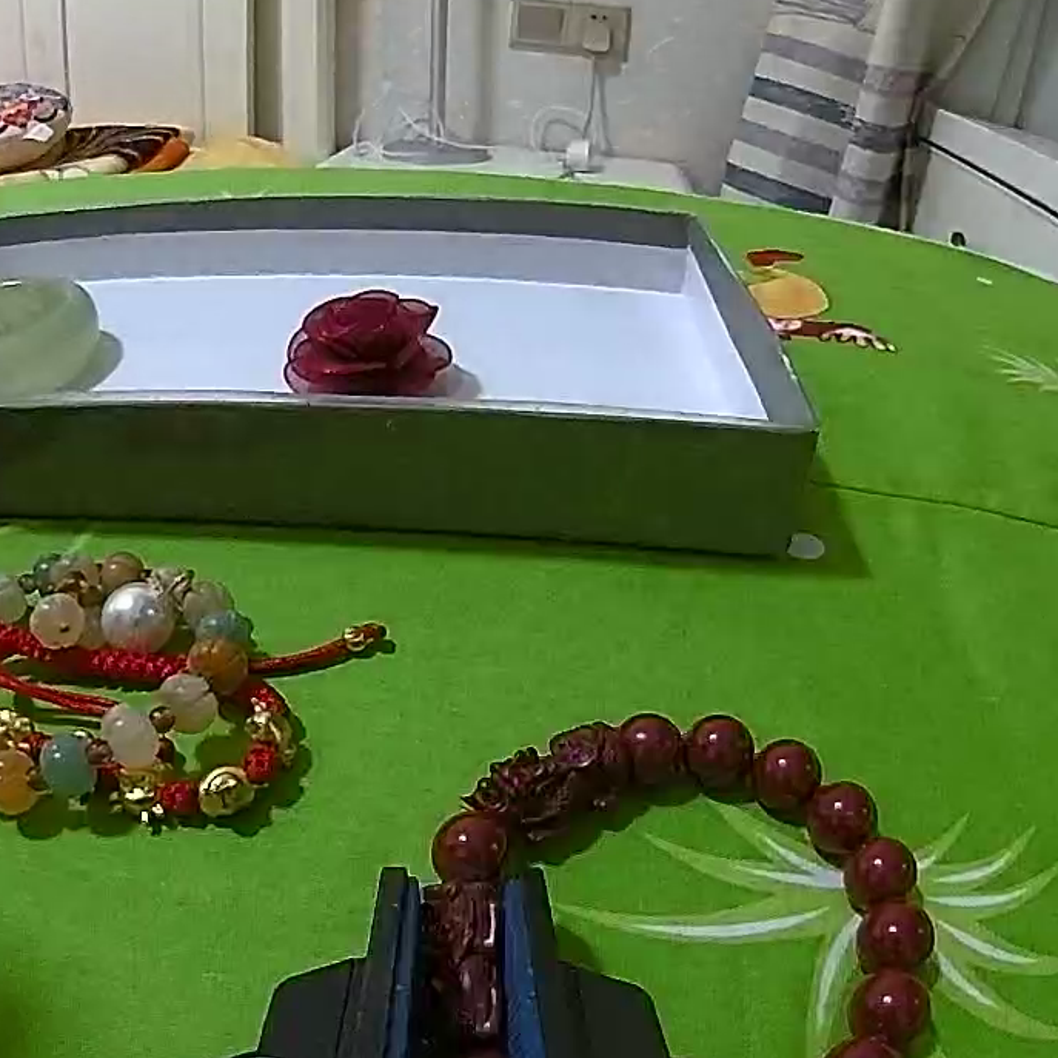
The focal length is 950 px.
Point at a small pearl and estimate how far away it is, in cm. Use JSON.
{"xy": [134, 616], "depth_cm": 16.6}
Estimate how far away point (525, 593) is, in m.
0.189
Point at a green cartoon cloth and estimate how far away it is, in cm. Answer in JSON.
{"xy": [1032, 616], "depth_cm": 19.0}
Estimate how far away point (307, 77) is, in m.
1.218
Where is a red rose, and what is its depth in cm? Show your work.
Position in the image: (365, 345)
Edges: (291, 342), (442, 342)
Size in the image = 442 - 291 = 151 px
Real size ~ 4.0 cm
Distance from the camera = focal length * real size / size in the image = 950 * 4.0 / 151 = 25.2 cm
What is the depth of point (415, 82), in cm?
123.3
